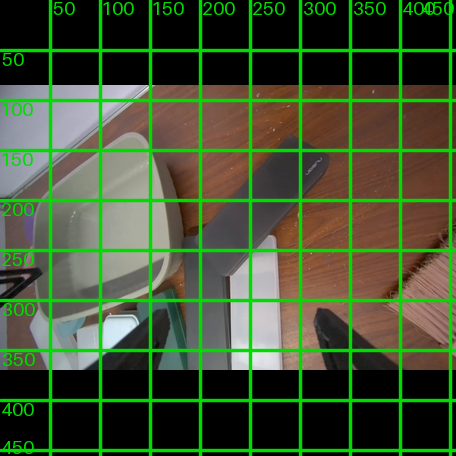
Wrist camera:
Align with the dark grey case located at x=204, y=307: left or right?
left

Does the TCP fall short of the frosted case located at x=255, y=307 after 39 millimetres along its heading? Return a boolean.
true

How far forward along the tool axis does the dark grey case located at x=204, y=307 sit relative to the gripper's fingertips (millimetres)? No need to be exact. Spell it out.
one hundred five millimetres

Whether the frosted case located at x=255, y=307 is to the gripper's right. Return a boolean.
true

